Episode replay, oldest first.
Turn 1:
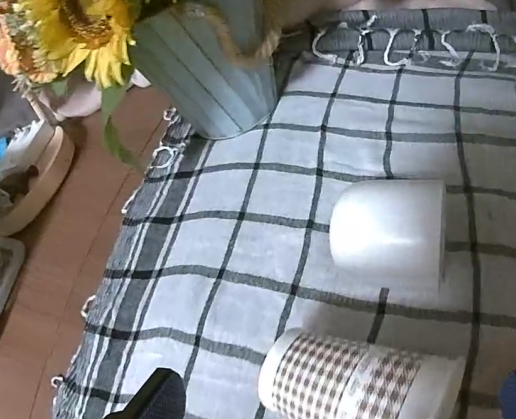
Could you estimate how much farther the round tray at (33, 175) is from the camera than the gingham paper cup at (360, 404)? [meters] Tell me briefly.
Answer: Around 0.316 m, I think.
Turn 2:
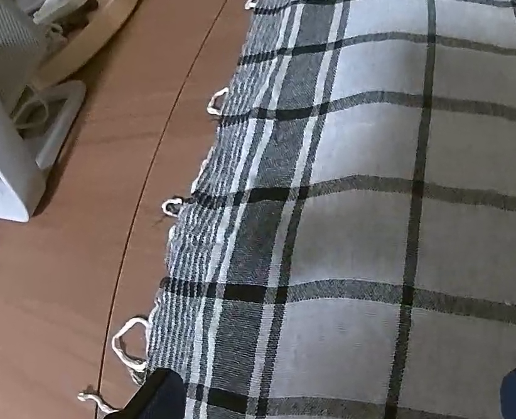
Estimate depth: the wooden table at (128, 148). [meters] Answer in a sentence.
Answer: The camera is 0.278 m from the wooden table at (128, 148).
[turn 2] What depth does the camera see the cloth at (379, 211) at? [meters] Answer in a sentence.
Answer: The depth is 0.178 m.
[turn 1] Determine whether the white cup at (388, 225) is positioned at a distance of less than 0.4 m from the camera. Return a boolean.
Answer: True
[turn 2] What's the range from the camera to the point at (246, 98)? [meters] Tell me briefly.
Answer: 0.241 m.
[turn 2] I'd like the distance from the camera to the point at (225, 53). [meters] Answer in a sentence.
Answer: I'd say 0.277 m.
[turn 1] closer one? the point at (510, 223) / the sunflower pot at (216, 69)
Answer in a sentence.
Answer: The point at (510, 223) is in front.
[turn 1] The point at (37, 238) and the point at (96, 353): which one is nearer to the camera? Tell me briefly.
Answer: The point at (96, 353), by the look of it.
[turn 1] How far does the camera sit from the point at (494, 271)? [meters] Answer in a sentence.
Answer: It's about 0.214 m away.
